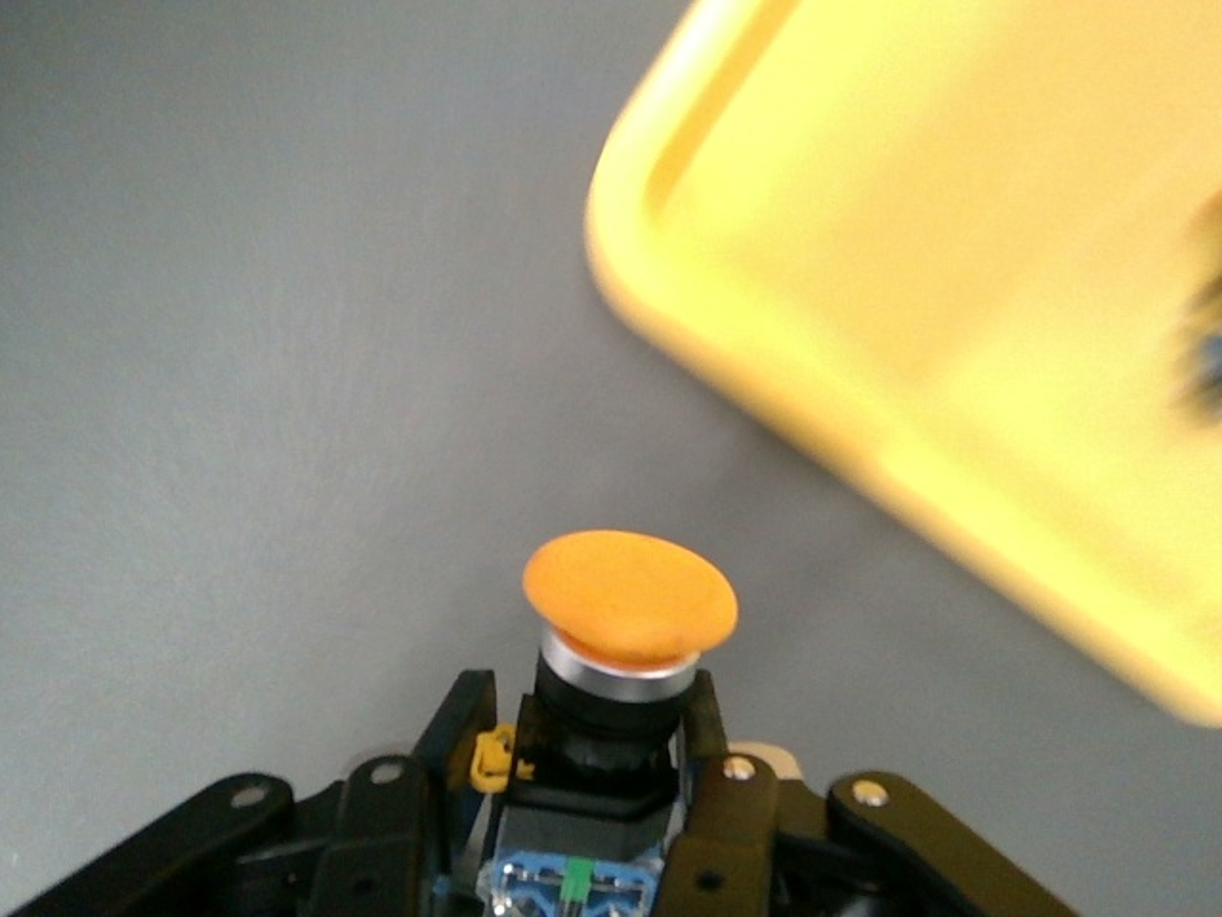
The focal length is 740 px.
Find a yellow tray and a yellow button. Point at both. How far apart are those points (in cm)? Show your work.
Yellow tray: at (923, 228), depth ≈ 24.1 cm
Yellow button: at (631, 600), depth ≈ 13.1 cm
Gap in the image plane ≈ 14.1 cm
Depth gap = 24.1 − 13.1 = 11.0 cm
Total distance = √(gap in the image plane² + depth gap²) = √(14.1² + 11.0²) = 17.9 cm
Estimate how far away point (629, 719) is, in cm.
12.5
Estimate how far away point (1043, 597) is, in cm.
26.4
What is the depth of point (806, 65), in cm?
22.2
